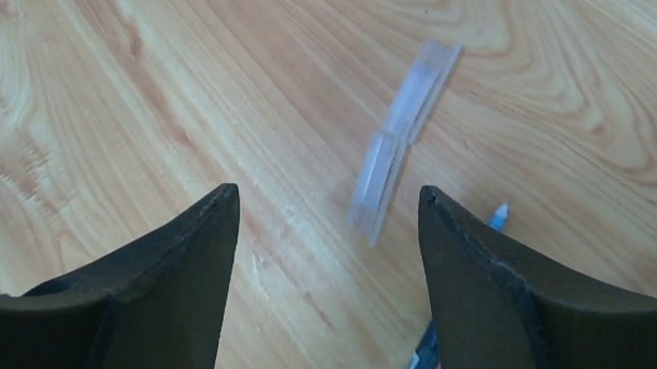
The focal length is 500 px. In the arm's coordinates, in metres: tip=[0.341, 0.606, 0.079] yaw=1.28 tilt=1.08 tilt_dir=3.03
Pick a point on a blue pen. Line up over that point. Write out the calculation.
Blue pen: at (425, 362)
Spot straight below the gripper: (357, 202)
Gap right in the picture ~ 0.027 m
Gap up in the picture ~ -0.058 m
Picture right, in the arm's axes = (cos(yaw), sin(yaw)) = (cos(1.28), sin(1.28)) = (0.287, 0.958)
Picture up, in the arm's axes = (-sin(yaw), cos(yaw)) = (-0.958, 0.287)
Move = gap right * picture right + gap up * picture up = 0.027 * (0.287, 0.958) + (-0.058) * (-0.958, 0.287) = (0.063, 0.009) m
Goal = tip + move = (0.341, 0.606) + (0.063, 0.009) = (0.404, 0.615) m
Distance to move = sqrt(0.063**2 + 0.009**2) = 0.064 m
Lined up before the move (within 0.02 m)? 0.064 >= 0.02, so no
